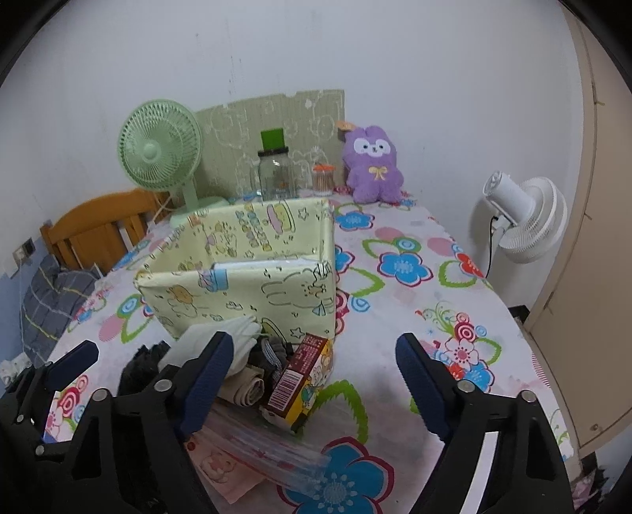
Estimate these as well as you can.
### How far is the red snack carton at pixel (300,379) from where the picture was taken, in metres?
Roughly 0.154 meters

### How far is the surface at (190,126) from where the picture was taken, in metres?
Roughly 0.380 meters

### How far is the purple plush toy at pixel (373,164) from where the picture was taken, in metres?
Roughly 0.502 meters

### How far is the flowered tablecloth at pixel (414,316) from where the picture was taken, in metres?
Roughly 0.254 meters

